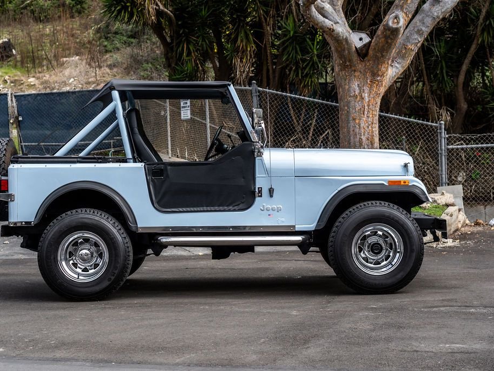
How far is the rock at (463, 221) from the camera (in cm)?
1205.5
